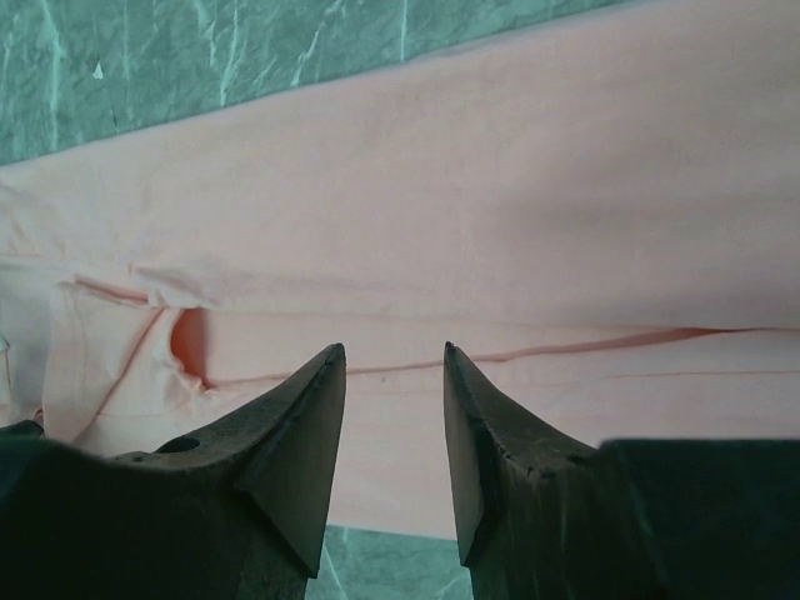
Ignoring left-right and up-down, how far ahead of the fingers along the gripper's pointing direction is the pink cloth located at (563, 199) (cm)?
8 centimetres
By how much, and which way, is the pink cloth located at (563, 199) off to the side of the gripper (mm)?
right by 67 millimetres
